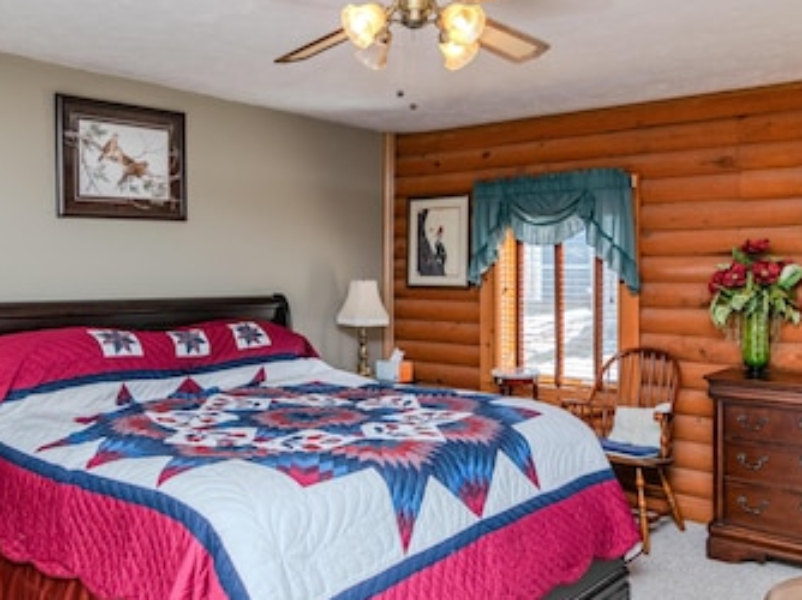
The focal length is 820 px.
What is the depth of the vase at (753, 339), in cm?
427.3
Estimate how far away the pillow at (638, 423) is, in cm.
452.0
